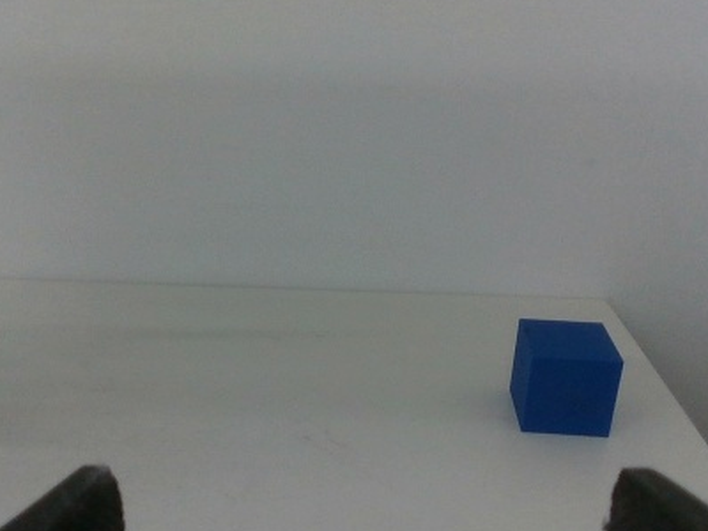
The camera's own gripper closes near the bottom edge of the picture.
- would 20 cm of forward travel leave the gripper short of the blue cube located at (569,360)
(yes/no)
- Yes
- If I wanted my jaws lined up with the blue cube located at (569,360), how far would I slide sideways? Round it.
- 13 cm right
